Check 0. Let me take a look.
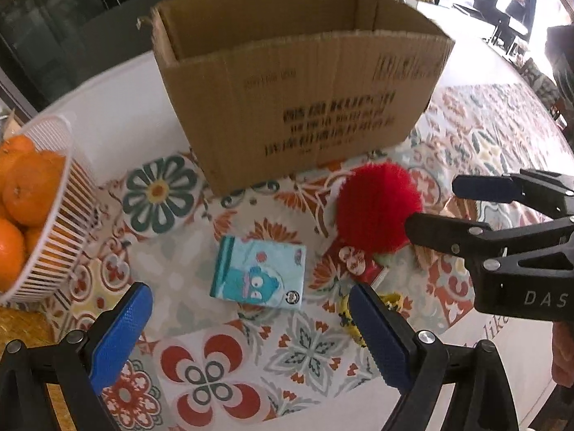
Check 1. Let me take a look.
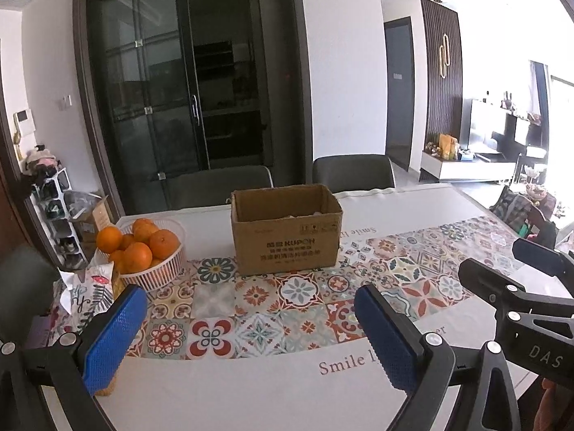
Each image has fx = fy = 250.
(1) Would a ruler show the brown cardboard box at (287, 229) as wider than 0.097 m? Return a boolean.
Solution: True
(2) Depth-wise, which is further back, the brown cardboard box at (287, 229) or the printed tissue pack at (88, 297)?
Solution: The brown cardboard box
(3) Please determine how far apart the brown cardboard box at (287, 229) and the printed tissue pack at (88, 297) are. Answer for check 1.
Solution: ~0.39 m
